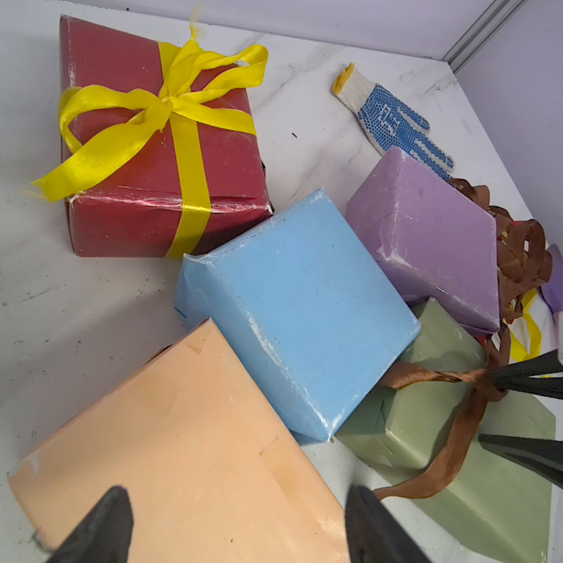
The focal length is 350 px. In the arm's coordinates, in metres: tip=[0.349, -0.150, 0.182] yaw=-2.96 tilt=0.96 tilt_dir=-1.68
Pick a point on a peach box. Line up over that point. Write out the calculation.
Peach box: pixel (185, 459)
Where the gripper would land: (171, 494)
Error right in the picture: about 0.006 m
Error up in the picture: about 0.016 m
Picture right, in the arm's axes = (cos(yaw), sin(yaw)) = (cos(-2.96), sin(-2.96)) = (-0.984, -0.181)
Picture up, in the arm's axes = (-sin(yaw), cos(yaw)) = (0.181, -0.984)
Move = error right * picture right + error up * picture up = 0.006 * (-0.984, -0.181) + 0.016 * (0.181, -0.984) = (-0.003, -0.017) m
Goal = tip + move = (0.349, -0.150) + (-0.003, -0.017) = (0.346, -0.167) m
Length of the move = sqrt((-0.003)^2 + (-0.017)^2) = 0.017 m
Lined up before moving (within 0.02 m)? 0.017 < 0.02, so yes
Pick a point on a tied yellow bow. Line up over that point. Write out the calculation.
Tied yellow bow: pixel (164, 108)
Where the gripper would land: (171, 494)
Error right in the picture: about -0.029 m
Error up in the picture: about 0.212 m
Picture right, in the arm's axes = (cos(yaw), sin(yaw)) = (cos(-2.96), sin(-2.96)) = (-0.984, -0.181)
Picture up, in the arm's axes = (-sin(yaw), cos(yaw)) = (0.181, -0.984)
Move = error right * picture right + error up * picture up = -0.029 * (-0.984, -0.181) + 0.212 * (0.181, -0.984) = (0.067, -0.203) m
Goal = tip + move = (0.349, -0.150) + (0.067, -0.203) = (0.416, -0.353) m
Length of the move = sqrt(0.067^2 + (-0.203)^2) = 0.214 m
Lined up before moving (within 0.02 m)? 0.214 >= 0.02, so no
